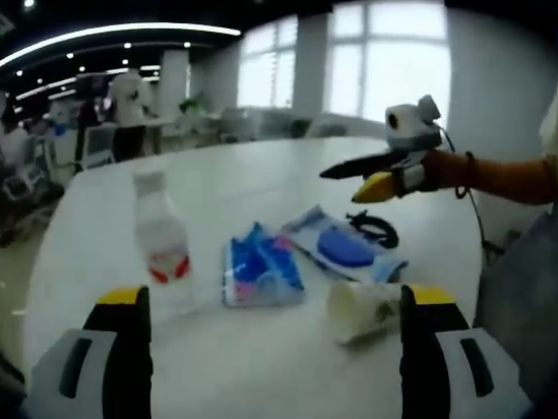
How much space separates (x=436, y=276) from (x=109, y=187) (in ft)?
2.834

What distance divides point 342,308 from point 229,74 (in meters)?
5.235

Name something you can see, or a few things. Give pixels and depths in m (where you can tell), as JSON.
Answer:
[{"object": "white paper cup", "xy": [364, 310], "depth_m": 0.181}, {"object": "clear water bottle", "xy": [161, 245]}, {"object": "blue tissue pack", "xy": [260, 266], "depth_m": 0.275}, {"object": "black cable", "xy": [374, 229]}, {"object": "white table", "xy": [245, 177], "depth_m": 0.656}]

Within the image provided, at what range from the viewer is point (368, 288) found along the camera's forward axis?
0.667ft

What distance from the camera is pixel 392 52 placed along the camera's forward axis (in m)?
1.728

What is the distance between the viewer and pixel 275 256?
0.318 meters

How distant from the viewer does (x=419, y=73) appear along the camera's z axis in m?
1.616

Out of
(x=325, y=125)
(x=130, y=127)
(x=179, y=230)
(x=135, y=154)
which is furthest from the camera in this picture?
(x=135, y=154)

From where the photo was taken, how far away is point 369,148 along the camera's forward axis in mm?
1348

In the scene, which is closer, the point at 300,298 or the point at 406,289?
the point at 406,289

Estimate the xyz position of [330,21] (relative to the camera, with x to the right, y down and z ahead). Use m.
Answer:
(0.752, -2.597, 2.100)

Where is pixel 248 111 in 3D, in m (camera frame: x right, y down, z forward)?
(-0.440, -1.421, 2.890)

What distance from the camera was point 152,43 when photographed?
3.117 meters

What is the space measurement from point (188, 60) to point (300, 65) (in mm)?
3595

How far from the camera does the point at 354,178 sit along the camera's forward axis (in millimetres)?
724

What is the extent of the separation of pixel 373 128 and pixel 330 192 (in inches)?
85.60

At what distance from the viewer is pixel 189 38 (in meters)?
3.603

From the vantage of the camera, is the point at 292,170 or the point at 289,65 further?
the point at 289,65
